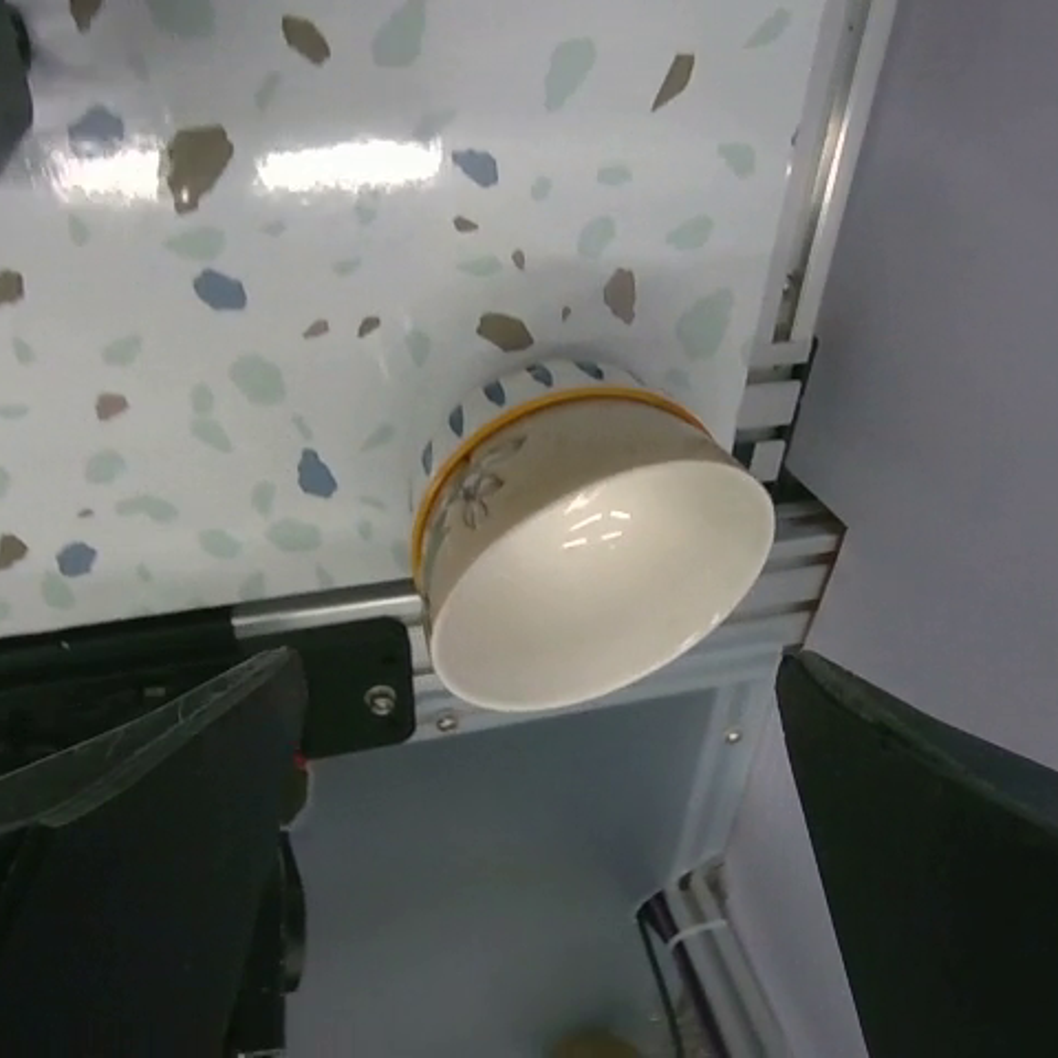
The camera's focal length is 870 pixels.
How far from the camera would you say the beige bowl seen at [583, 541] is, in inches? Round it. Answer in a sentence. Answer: The beige bowl seen at [583, 541] is at a depth of 12 inches.
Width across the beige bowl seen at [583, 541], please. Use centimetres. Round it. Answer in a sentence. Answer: Edge to edge, the beige bowl seen at [583, 541] spans 10 centimetres.
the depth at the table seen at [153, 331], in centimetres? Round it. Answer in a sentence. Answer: Relative to the camera, the table seen at [153, 331] sits at a depth of 26 centimetres.
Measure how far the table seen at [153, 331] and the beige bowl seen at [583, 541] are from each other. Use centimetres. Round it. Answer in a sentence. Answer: Measured in 3D, the distance from the table seen at [153, 331] to the beige bowl seen at [583, 541] is 16 centimetres.
